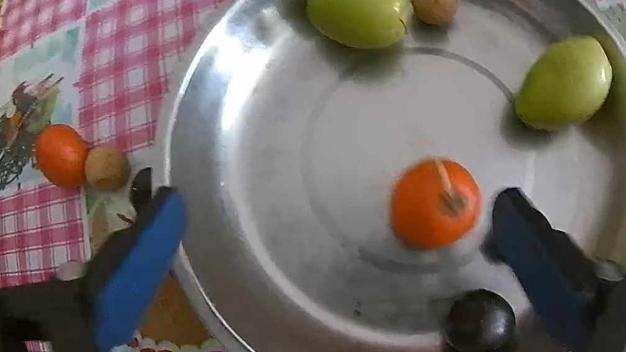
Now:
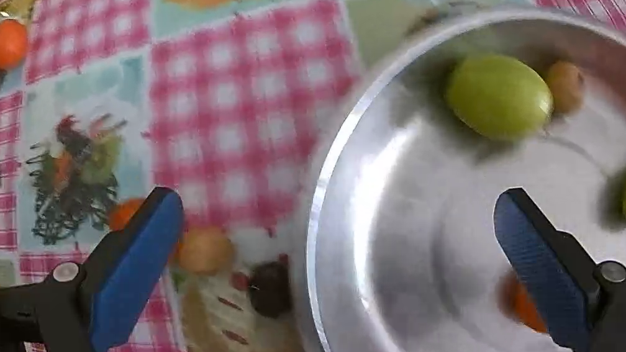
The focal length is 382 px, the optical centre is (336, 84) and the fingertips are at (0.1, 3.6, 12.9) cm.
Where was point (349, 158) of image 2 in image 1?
[212, 71]
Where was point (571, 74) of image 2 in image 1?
out of view
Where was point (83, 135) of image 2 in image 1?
[32, 95]
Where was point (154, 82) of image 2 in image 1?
[86, 43]
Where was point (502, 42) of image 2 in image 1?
out of view
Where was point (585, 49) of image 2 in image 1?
out of view
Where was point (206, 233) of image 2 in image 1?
[105, 151]
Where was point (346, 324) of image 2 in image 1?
[207, 231]
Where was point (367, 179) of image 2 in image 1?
[233, 94]
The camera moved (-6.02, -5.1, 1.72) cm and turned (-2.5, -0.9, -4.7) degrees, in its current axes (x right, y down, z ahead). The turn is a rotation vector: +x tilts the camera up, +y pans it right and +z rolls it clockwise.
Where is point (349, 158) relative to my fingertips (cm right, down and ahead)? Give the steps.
Match in image 1: (212, 71)
Lens distortion: small
Without the rotation = (212, 71) rotated by (2.5, 0.9, 4.7) degrees = (220, 45)
Disparity in x = 220 - 349 = -129 px
Pixels from centre = 220 - 336 = -116 px
Depth = (focal length × move right - pixels from centre × move ahead) / disparity = (382 × (-6.02) - (-116) × 1.72) / (-129) = (-2299.64 - (-199.52)) / (-129) = -2100.12 / (-129) = 16.3 cm
Right of the camera = (x - centre x) × depth / focal length = (349 - 336) × 16.3 / 382 = 0.6 cm
Down from the camera = (y - centre y) × depth / focal length = (158 - 84) × 16.3 / 382 = 3.2 cm
Offset = (right, down, depth) - fingertips = (0.6, 3.2, 16.3) - (0.1, 3.6, 12.9) = (0.5, -0.4, 3.4) cm
Would closing now pinch that exact spot? no
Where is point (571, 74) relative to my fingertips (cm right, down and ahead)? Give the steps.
Match in image 1: out of view, so can't triangulate
Depth by eye ≈ 16.6 cm
Right of the camera ≈ 11.8 cm
Down from the camera ≈ -0.5 cm
Offset = (right, down, depth) - fingertips = (11.8, -0.5, 16.6) - (0.1, 3.6, 12.9) = (11.7, -4.1, 3.7) cm
Would closing now pinch that exact spot? no
